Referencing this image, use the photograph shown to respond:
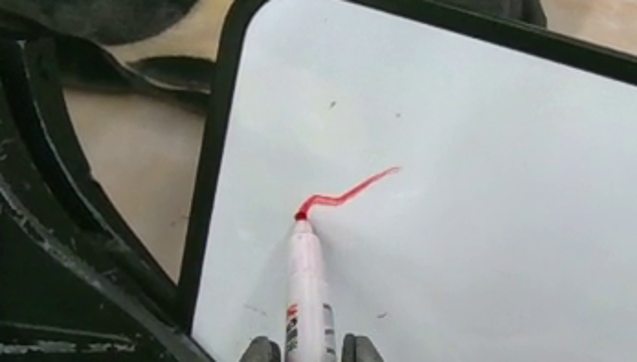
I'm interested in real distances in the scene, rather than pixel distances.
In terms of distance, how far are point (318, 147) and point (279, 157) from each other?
0.011m

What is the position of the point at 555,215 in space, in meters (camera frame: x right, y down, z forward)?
(0.052, 0.008, 0.175)

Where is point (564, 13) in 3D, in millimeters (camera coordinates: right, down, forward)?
(136, -91, 441)

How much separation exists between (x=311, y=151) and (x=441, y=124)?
3.2 cm

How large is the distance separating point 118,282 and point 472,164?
0.099 m

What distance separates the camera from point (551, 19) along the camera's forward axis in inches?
17.30

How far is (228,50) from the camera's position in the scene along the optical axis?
191mm

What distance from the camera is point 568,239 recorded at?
0.575 feet

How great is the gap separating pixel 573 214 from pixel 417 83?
0.147 feet

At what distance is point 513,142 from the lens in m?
0.173

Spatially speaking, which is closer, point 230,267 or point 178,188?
point 230,267

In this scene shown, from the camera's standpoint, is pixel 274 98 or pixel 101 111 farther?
pixel 101 111

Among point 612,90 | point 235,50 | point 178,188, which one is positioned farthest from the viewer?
point 178,188

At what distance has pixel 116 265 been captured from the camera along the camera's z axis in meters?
0.217

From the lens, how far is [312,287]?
164 millimetres

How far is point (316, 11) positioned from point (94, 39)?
0.182 metres

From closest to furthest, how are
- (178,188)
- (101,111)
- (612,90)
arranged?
1. (612,90)
2. (178,188)
3. (101,111)

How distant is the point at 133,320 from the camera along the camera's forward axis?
213 millimetres

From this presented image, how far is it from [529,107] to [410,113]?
2.6 centimetres

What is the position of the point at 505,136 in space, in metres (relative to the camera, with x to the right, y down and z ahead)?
(0.041, -0.009, 0.174)

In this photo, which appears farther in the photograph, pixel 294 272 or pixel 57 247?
pixel 57 247

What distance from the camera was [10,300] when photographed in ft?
0.686

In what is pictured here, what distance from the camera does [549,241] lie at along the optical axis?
0.177 meters
